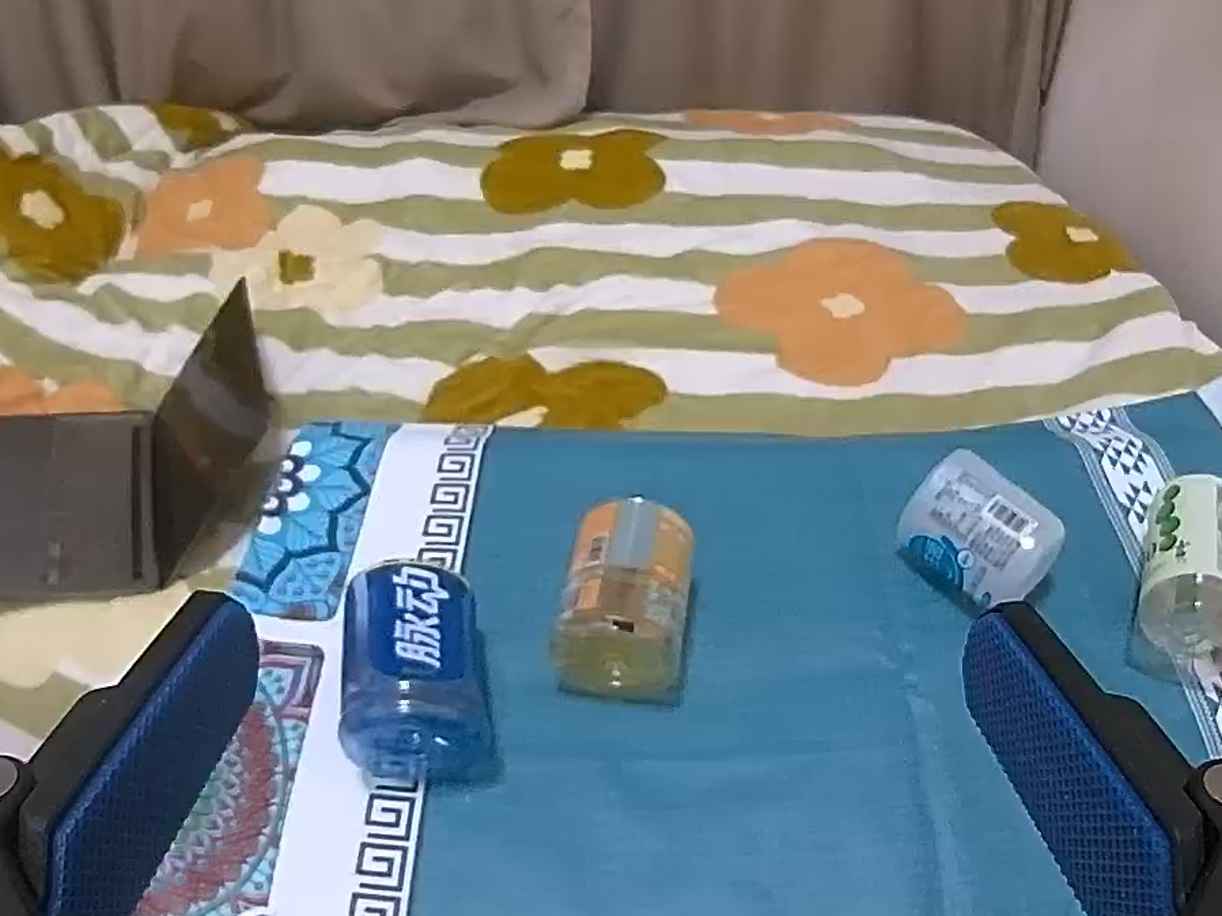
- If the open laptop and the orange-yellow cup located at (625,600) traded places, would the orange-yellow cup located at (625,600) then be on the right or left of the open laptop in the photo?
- Left.
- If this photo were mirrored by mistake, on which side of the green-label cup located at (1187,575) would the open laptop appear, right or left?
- Right.
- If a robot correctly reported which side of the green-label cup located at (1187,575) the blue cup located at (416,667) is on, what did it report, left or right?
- Left.
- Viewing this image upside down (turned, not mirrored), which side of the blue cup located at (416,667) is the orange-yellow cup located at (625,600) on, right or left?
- Left.
